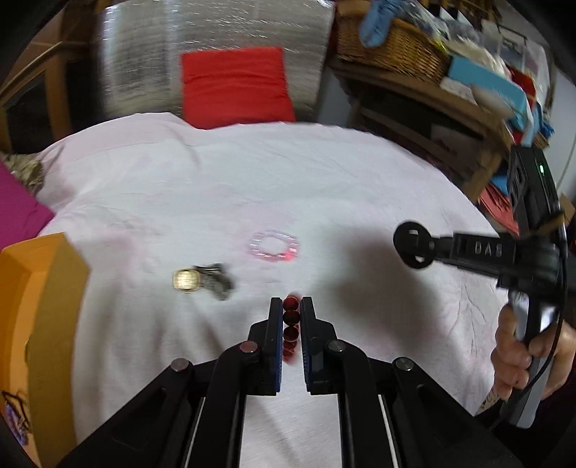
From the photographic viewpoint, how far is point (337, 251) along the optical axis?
0.246 m

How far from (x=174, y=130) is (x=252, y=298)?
0.449m

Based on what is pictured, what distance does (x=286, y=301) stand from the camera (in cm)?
12.3

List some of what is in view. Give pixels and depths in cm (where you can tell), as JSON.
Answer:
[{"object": "watch", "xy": [202, 281], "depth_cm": 20.8}, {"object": "red bracelet", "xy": [291, 324]}, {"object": "cloth", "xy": [324, 173], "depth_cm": 36.8}]

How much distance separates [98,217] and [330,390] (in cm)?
35.9

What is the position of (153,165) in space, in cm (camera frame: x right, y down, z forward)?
(-26.4, -16.0, 35.6)

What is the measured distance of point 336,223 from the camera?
0.275 meters

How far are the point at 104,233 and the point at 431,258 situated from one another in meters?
0.372

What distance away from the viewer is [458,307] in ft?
0.682

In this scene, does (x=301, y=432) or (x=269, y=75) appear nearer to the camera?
(x=301, y=432)

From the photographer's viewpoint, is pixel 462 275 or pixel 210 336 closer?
pixel 210 336

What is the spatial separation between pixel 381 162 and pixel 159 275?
0.487 m

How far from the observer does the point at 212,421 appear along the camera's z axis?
42 millimetres

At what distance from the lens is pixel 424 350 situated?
17.2 cm

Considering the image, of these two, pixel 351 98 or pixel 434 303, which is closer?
pixel 434 303

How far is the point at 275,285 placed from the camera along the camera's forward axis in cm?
21.1

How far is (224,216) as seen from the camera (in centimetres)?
26.3

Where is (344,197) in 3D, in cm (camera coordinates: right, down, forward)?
(8.5, -7.3, 31.4)
